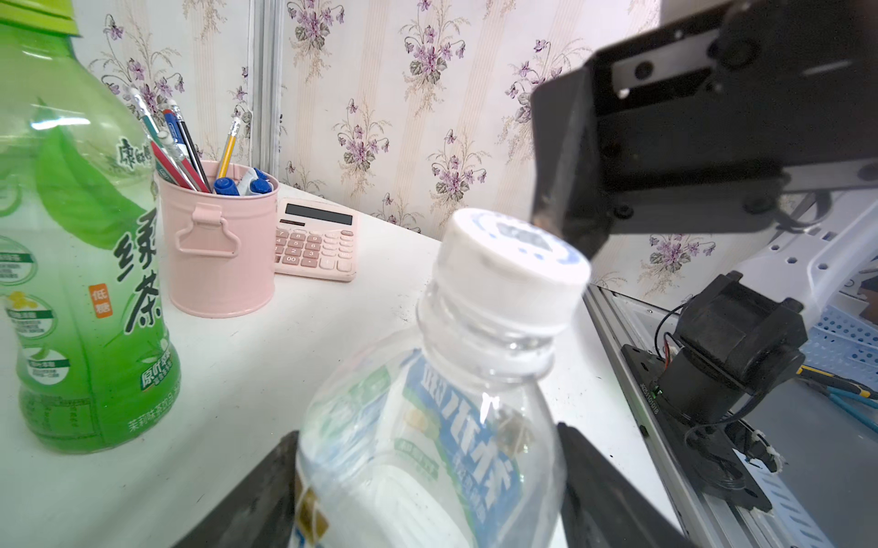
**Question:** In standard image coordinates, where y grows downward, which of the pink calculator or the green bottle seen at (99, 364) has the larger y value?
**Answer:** The green bottle

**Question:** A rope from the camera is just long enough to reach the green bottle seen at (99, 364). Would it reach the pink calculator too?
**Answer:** No

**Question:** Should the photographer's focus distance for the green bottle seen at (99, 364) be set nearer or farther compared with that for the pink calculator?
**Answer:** Nearer

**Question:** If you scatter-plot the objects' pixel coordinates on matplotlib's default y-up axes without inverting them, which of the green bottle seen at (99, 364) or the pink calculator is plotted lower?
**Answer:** The pink calculator

